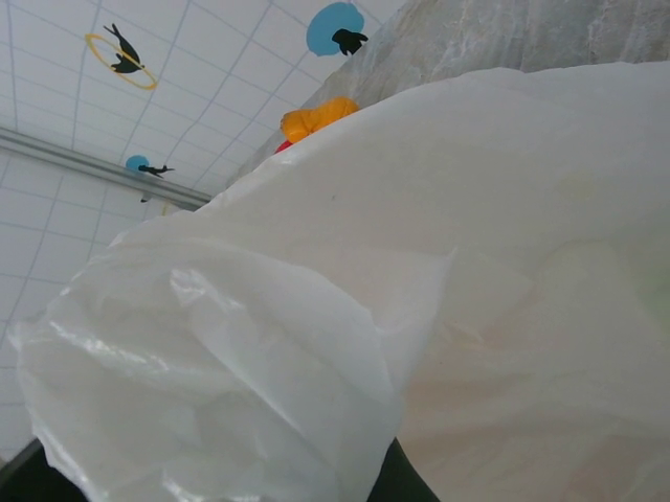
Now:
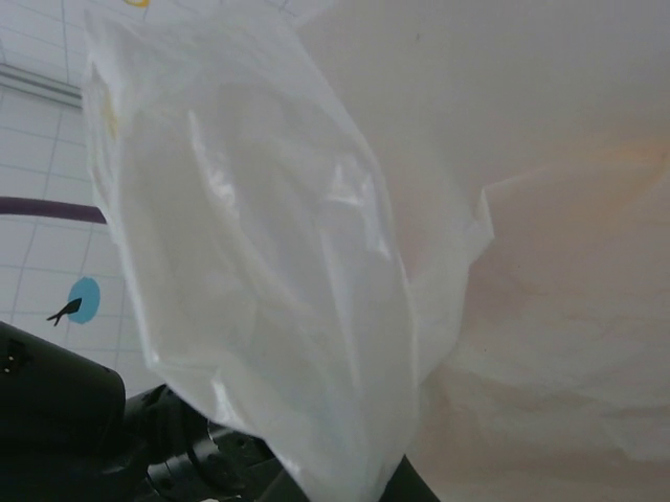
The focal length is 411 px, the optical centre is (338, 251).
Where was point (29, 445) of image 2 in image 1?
moved
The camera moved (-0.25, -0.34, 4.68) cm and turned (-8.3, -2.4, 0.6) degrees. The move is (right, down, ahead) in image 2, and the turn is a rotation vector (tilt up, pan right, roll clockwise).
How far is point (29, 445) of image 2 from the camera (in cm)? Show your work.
Match in image 1: it moved, so can't triangulate
Depth by eye ≈ 13.8 cm
